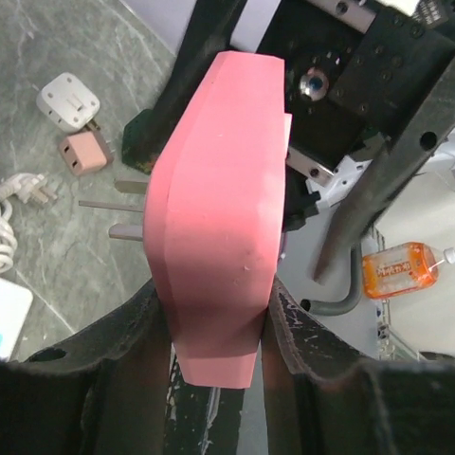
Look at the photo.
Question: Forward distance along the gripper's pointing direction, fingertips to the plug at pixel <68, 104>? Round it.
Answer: 32 centimetres.

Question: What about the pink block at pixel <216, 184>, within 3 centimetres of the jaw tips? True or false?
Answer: False.

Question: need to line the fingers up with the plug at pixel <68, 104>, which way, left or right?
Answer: Left.

